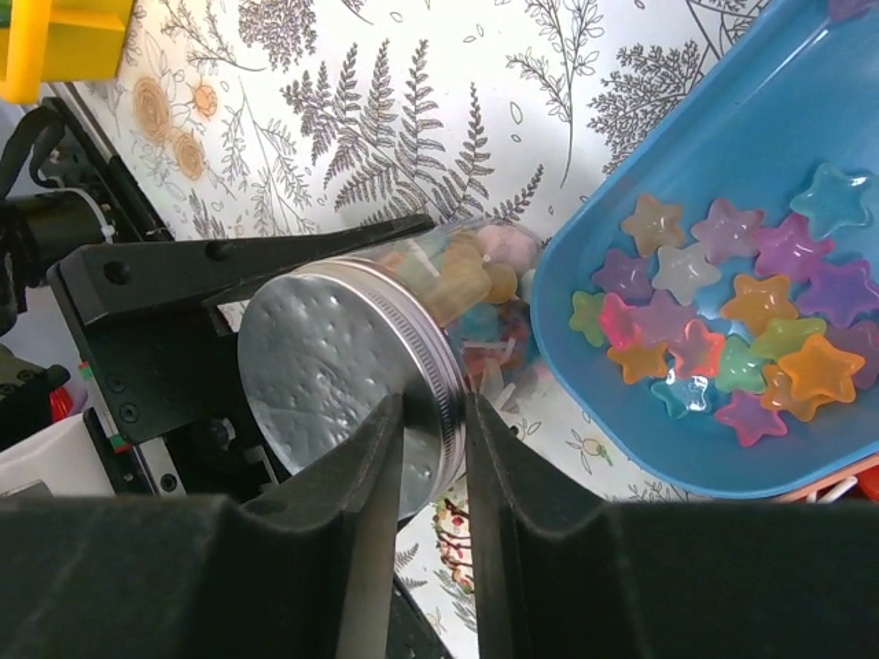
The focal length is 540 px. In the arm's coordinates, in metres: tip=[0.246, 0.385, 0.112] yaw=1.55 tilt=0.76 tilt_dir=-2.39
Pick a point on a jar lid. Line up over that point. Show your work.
Jar lid: at (334, 335)
Going straight down, the gripper lands at: (475, 377)
Error right in the image ≈ -0.032 m
Error up in the image ≈ 0.015 m
Image right, in the arm's axes = (cos(yaw), sin(yaw)) = (cos(1.55), sin(1.55)) = (0.021, 1.000)
Image up, in the arm's axes = (-sin(yaw), cos(yaw)) = (-1.000, 0.021)
Move = error right · image right + error up · image up = -0.032 · (0.021, 1.000) + 0.015 · (-1.000, 0.021) = (-0.016, -0.032) m
Goal = tip + move = (0.246, 0.385) + (-0.016, -0.032) = (0.230, 0.353) m
Length of the move = √((-0.016)² + (-0.032)²) = 0.036 m
Lined up before the move (within 0.02 m)? 0.036 ≥ 0.02, so no
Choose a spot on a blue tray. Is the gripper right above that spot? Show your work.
Blue tray: at (789, 103)
Going straight down, the gripper lands at: (475, 377)
Error right in the image ≈ 0.065 m
Error up in the image ≈ 0.079 m
Image right, in the arm's axes = (cos(yaw), sin(yaw)) = (cos(1.55), sin(1.55)) = (0.021, 1.000)
Image up, in the arm's axes = (-sin(yaw), cos(yaw)) = (-1.000, 0.021)
Move = error right · image right + error up · image up = 0.065 · (0.021, 1.000) + 0.079 · (-1.000, 0.021) = (-0.078, 0.067) m
Goal = tip + move = (0.246, 0.385) + (-0.078, 0.067) = (0.168, 0.452) m
Length of the move = √((-0.078)² + 0.067²) = 0.103 m
Lined up (within 0.02 m)? 0.103 ≥ 0.02, so no
